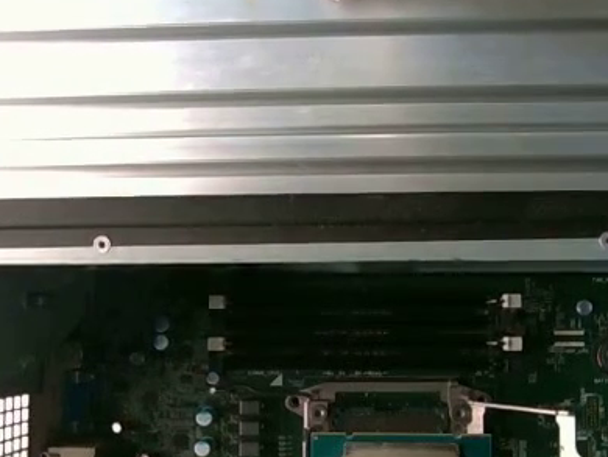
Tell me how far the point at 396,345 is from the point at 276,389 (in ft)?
0.212

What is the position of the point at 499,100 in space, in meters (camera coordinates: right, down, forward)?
(0.109, -0.071, 0.341)

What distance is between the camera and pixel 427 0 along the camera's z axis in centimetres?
35.6

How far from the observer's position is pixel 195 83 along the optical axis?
14.34 inches

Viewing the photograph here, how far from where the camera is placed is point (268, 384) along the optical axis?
0.310 metres

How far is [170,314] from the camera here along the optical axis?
32.2 cm

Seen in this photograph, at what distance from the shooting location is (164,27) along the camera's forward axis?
1.223ft

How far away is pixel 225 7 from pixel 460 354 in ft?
0.776

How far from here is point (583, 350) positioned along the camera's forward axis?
29.3 centimetres

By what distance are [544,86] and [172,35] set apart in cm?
21.3

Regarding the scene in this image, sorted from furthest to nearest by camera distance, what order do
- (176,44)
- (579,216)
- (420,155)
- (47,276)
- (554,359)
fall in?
(176,44) → (420,155) → (554,359) → (47,276) → (579,216)

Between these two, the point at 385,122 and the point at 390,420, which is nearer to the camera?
the point at 390,420

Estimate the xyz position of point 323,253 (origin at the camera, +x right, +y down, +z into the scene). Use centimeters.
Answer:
(0.6, 0.7, 16.7)

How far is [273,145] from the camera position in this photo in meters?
0.352

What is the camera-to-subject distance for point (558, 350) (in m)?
0.295

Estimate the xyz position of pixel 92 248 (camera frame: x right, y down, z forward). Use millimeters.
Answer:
(-58, 6, 176)

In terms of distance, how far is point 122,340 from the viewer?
32.4 cm

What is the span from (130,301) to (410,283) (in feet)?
0.477

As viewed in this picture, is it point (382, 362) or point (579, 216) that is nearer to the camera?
point (579, 216)

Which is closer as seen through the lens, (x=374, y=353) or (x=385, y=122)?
(x=374, y=353)

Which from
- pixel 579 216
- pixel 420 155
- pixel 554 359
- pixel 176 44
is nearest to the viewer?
pixel 579 216

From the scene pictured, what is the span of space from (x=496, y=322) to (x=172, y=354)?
0.165m

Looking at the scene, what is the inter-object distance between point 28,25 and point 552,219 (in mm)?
338
